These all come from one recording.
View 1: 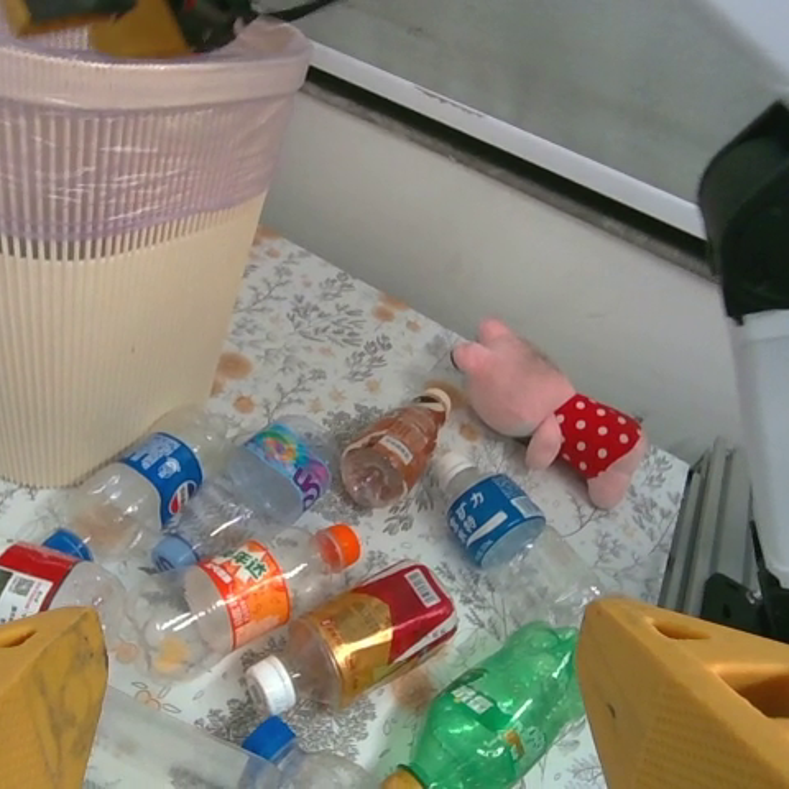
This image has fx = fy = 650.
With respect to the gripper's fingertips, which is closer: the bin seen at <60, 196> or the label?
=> bin
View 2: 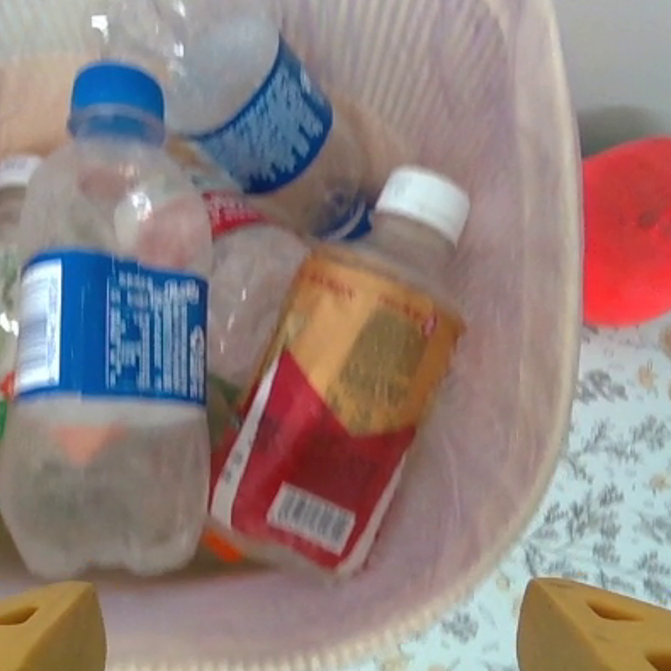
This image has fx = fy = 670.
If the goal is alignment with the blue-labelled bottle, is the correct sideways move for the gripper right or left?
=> left
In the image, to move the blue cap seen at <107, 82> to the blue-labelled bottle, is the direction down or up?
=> down
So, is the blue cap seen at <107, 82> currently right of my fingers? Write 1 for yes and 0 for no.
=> 0
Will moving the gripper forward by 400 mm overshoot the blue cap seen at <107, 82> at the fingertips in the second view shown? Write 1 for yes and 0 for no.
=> 1
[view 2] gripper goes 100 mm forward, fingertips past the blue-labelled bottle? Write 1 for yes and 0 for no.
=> 1
